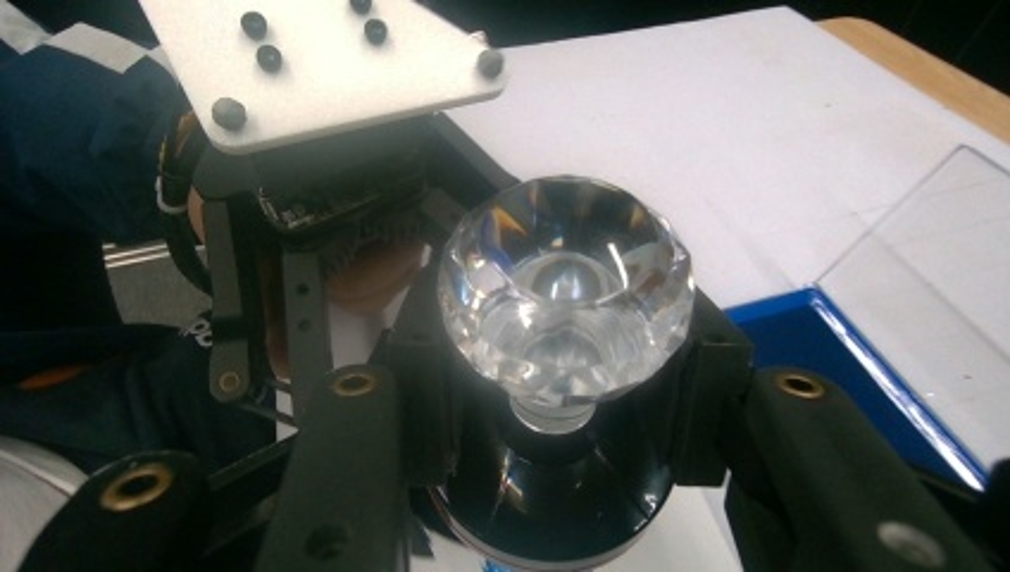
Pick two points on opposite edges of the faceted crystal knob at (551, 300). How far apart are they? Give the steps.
True span ≈ 3.5 cm
Edges: (469, 360), (663, 221)
Span in pixels = √((663 - 469)² + (360 - 221)²) = 239 px
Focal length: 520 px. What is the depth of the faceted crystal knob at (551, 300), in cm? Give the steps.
Depth = focal length × true span / span in pixels = 520 × 3.5 / 239 = 7.6 cm
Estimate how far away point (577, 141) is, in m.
0.371
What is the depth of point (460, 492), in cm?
8.6
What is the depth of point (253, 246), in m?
0.149
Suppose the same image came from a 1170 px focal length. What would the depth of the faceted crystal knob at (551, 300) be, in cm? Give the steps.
Depth = focal length × true span / span in pixels = 1170 × 3.5 / 239 = 17.1 cm
